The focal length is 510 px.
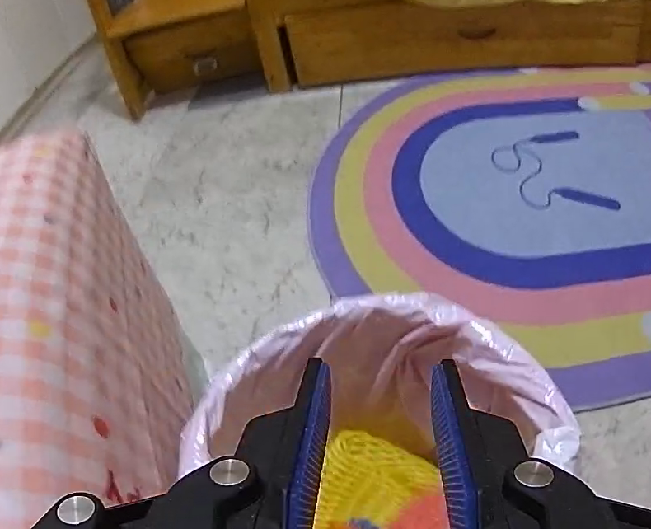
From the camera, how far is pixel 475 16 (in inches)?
42.81

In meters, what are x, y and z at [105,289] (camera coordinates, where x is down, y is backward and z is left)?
(0.022, -0.411, 0.190)

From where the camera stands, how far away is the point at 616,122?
3.135 feet

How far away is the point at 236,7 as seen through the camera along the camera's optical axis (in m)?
1.147

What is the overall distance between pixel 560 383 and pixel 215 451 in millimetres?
460

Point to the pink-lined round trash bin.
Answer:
(240, 410)

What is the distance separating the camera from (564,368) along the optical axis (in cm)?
61.5

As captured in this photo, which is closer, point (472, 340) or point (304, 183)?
point (472, 340)

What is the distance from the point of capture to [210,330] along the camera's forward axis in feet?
2.581

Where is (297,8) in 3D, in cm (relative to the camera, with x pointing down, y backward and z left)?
(-61.4, -111.8, 7.8)

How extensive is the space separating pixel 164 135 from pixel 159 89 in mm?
264

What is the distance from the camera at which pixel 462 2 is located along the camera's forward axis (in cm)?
104.6

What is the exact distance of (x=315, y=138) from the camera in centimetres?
110.3

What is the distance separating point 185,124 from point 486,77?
79.1cm

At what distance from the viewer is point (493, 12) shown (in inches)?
42.29

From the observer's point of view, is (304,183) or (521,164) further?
(304,183)

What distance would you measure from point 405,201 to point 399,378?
51.9 centimetres

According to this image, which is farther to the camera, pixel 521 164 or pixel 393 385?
pixel 521 164
